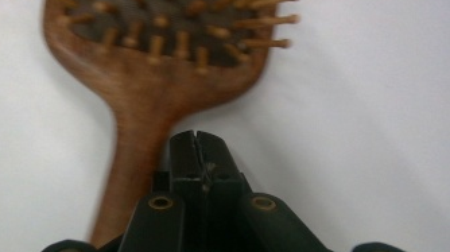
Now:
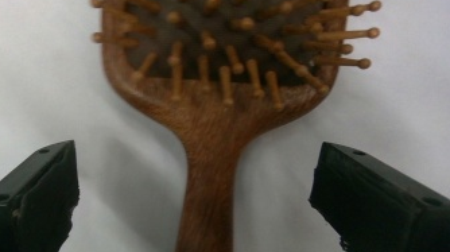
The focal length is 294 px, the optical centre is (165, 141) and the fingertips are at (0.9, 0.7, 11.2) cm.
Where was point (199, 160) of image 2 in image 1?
[127, 128]
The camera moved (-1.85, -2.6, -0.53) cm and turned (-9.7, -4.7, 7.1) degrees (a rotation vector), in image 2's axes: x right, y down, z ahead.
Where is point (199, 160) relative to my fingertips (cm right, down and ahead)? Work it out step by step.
Match in image 1: (127, 128)
Lens distortion: small
With the camera's turn undone = (127, 128) rotated by (9.7, 4.7, -7.1) degrees = (146, 81)
Shift in y = 81 - 160 = -79 px
Pixels from centre = 81 - 141 = -60 px
Depth = (focal length · move down - pixels from centre · move ahead) / shift = (294 · (-2.6) - (-60) · (-0.53)) / (-79) = (-764.4 - 31.8) / (-79) = -796.2 / (-79) = 10.1 cm
Right of the camera = (x - centre x) · depth / focal length = (199 - 165) · 10.1 / 294 = 1.2 cm
Down from the camera = (y - centre y) · depth / focal length = (160 - 141) · 10.1 / 294 = 0.7 cm
Offset = (right, down, depth) - fingertips = (1.2, 0.7, 10.1) - (0.9, 0.7, 11.2) = (0.3, 0.0, -1.1) cm
Between the fingers? yes
